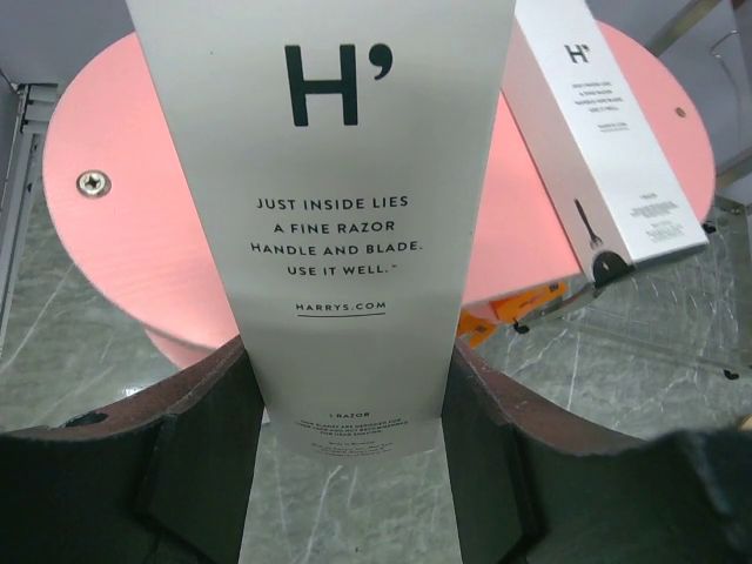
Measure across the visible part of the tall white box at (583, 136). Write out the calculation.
Physical size ≈ 6.2 cm
Edge pixels: (534, 159), (640, 111)
Apparent size = √((640 − 534)² + (159 − 111)²) = 116 px
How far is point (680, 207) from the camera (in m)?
0.236
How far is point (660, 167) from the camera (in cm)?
24.1
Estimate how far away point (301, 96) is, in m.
0.070
